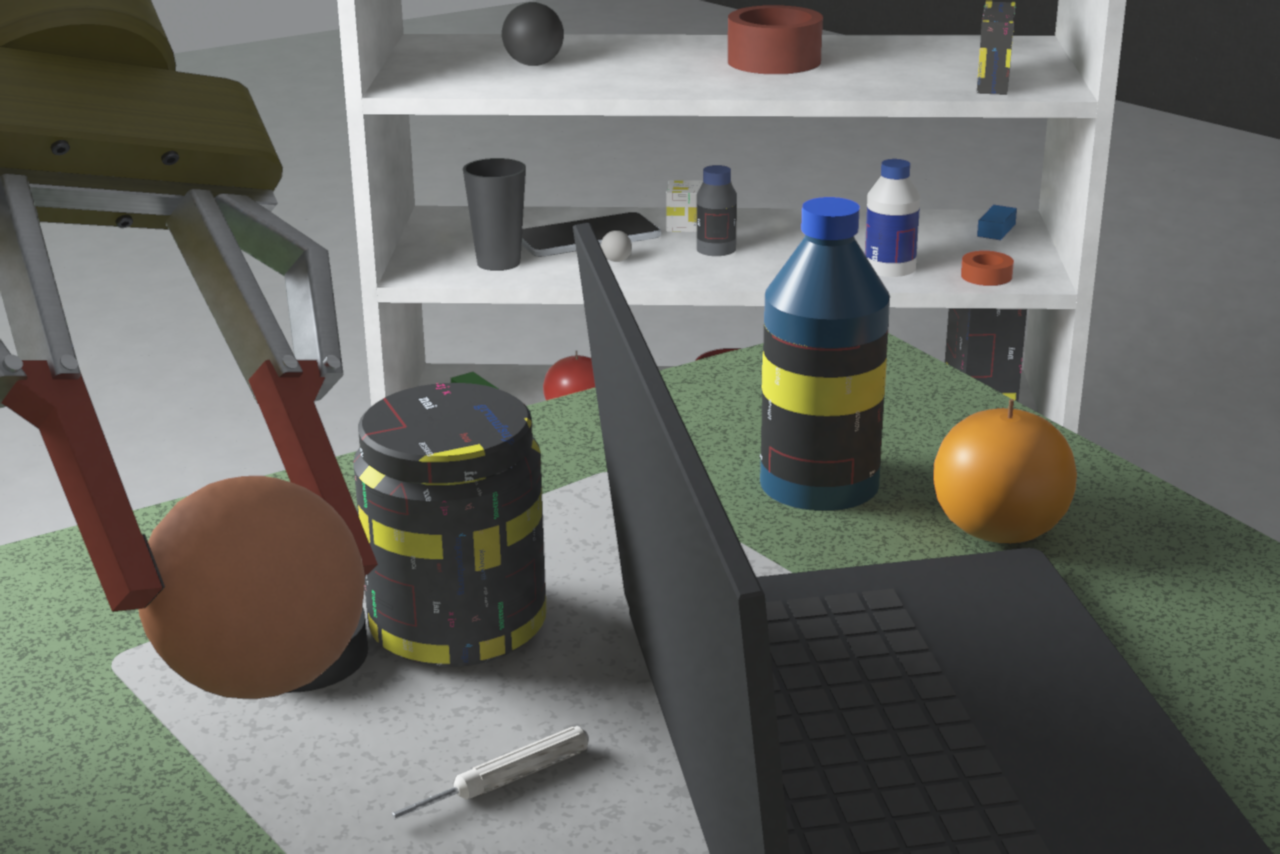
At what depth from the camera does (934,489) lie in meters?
1.01

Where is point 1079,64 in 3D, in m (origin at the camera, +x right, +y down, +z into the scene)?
(0.452, -0.373, 1.848)

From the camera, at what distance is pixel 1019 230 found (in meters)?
2.02

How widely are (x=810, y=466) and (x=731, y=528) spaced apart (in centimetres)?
42.4

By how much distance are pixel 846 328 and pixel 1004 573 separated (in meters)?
0.15

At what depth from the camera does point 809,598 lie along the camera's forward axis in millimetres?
878

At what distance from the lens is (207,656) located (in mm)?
435

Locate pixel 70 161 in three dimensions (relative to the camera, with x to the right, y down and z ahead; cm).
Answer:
(-15.5, -7.2, 49.0)

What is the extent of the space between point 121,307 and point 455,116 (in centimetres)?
135.3

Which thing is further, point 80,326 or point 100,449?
point 80,326

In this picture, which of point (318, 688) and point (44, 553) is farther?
point (44, 553)

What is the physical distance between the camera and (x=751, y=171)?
4.16m

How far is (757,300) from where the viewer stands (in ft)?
6.12

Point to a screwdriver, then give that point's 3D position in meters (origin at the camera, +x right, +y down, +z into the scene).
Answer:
(509, 767), at (-0.056, 0.145, 0.765)

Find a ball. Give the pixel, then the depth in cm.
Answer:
(253, 587), 43.0 cm

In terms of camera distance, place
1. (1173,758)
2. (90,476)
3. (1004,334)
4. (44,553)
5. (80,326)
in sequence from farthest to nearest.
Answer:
1. (80,326)
2. (1004,334)
3. (44,553)
4. (1173,758)
5. (90,476)

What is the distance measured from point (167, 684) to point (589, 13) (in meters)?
4.90

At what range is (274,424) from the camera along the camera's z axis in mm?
498

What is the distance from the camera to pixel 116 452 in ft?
9.55
